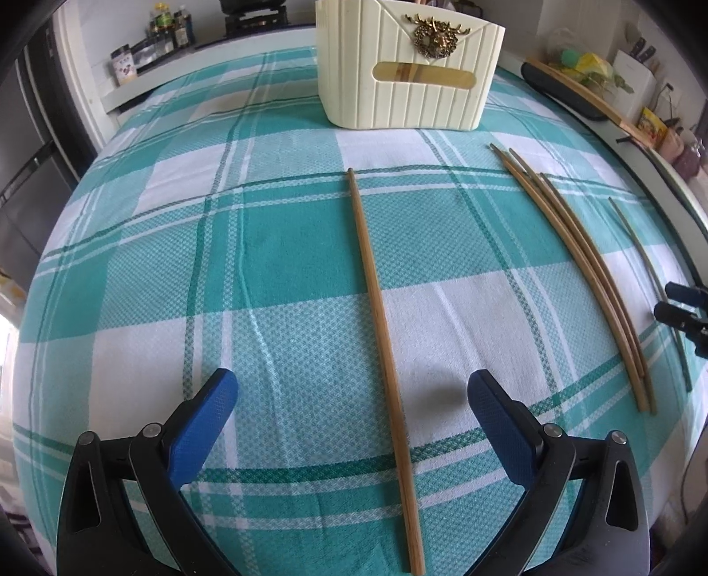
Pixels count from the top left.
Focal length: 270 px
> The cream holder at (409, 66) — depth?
0.166m.
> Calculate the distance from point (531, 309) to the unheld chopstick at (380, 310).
0.087m.
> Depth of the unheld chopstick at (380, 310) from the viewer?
0.128m.
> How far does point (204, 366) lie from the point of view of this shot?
0.111m.
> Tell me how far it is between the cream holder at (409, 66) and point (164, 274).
0.236m.
